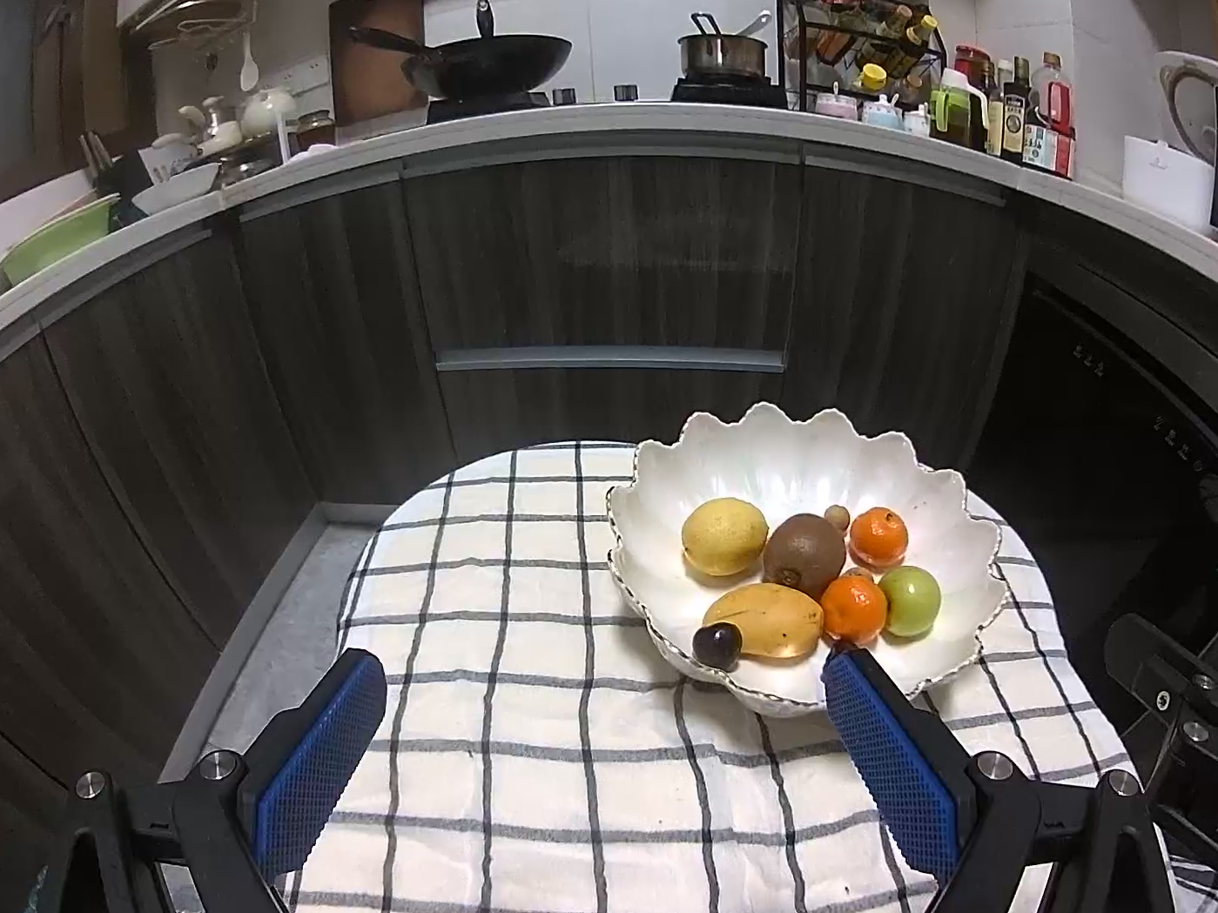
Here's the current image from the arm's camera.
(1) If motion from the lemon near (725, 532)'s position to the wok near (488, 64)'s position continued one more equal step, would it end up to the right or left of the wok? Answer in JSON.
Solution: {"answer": "left"}
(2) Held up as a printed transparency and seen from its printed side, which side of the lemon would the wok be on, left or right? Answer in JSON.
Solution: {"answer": "left"}
